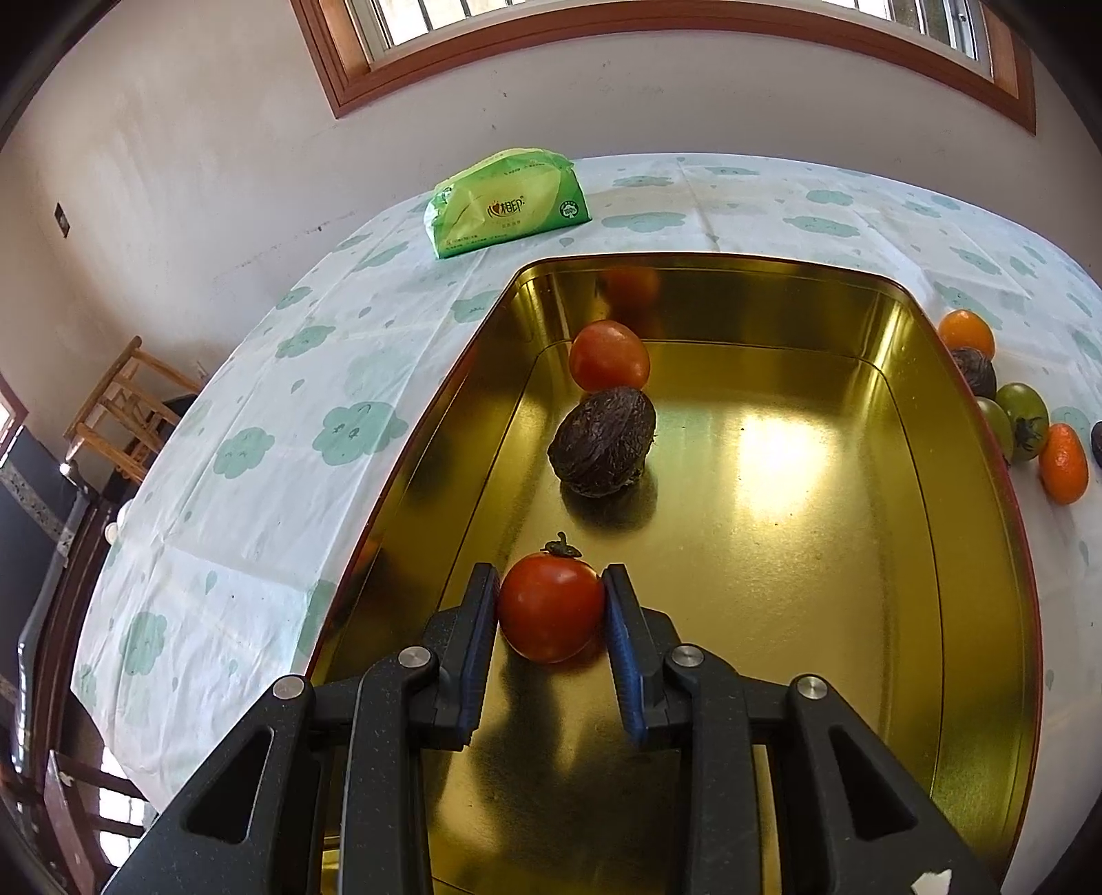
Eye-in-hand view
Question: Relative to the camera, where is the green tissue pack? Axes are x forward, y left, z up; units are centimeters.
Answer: (29.7, 3.3, 21.8)

